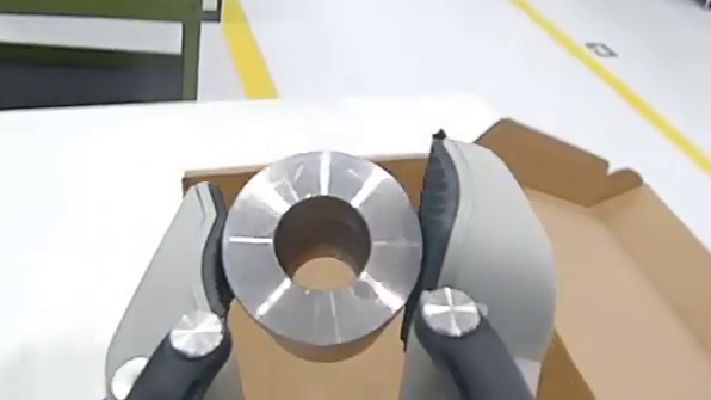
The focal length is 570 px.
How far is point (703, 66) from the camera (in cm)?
225.9
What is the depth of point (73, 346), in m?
0.373
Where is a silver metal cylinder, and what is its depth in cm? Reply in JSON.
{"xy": [322, 195], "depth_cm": 11.4}
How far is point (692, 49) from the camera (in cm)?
237.2
